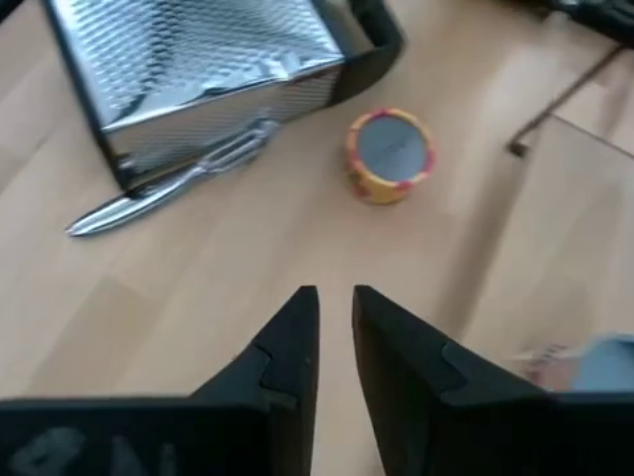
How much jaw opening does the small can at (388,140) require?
Around 6.4 cm across.
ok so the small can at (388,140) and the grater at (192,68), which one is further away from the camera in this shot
I think the small can.
